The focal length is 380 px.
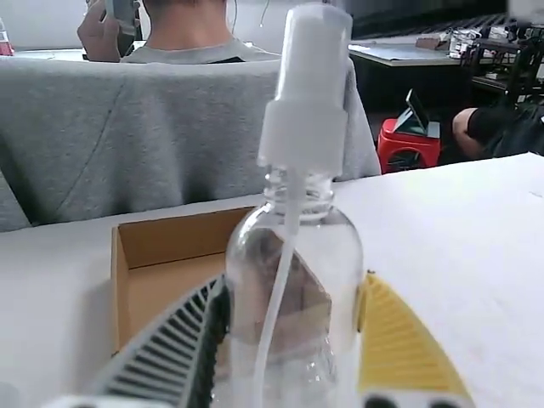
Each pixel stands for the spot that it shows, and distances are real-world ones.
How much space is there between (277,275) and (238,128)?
1.323 feet

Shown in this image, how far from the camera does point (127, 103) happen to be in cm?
43.1

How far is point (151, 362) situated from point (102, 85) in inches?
15.70

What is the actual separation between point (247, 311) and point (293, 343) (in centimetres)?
1.7

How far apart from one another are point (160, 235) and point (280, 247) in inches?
12.35

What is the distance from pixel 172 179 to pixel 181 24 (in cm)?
23.3

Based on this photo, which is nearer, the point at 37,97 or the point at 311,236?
the point at 311,236

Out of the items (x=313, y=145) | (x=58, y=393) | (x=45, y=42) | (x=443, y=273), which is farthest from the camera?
(x=45, y=42)

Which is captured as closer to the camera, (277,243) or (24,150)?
(277,243)

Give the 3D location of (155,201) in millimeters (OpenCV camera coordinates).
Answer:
(-154, -7, 506)

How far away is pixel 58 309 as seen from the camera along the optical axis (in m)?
0.347

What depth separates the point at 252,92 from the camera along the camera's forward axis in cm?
47.1

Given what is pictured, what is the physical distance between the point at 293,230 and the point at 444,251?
0.360 metres

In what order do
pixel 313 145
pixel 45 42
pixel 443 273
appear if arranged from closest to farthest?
1. pixel 313 145
2. pixel 443 273
3. pixel 45 42

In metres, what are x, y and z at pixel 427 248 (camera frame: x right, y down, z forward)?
(0.169, 0.046, 0.420)

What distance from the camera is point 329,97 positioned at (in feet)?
0.327

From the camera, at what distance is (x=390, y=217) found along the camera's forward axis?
0.476 meters

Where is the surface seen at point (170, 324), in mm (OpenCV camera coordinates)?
(-27, 32, 103)

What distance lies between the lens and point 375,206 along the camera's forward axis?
19.66 inches

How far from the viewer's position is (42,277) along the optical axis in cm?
38.7

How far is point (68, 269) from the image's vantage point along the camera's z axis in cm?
39.7

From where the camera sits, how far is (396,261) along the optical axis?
0.399 m

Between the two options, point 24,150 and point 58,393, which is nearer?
point 58,393
